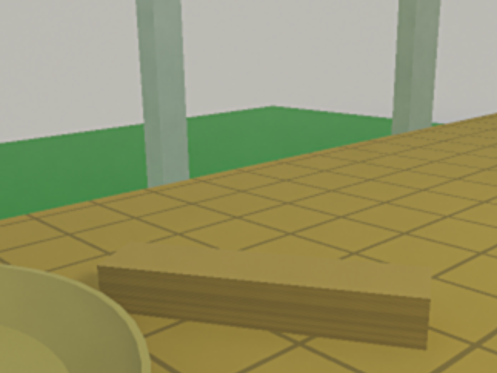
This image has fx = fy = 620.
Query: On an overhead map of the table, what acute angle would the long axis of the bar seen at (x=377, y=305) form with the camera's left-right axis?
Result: 16 deg.
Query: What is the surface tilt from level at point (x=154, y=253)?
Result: 0 deg.
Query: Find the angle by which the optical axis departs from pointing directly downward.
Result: 76 deg.
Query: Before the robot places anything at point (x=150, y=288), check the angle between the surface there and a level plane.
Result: 90 deg.
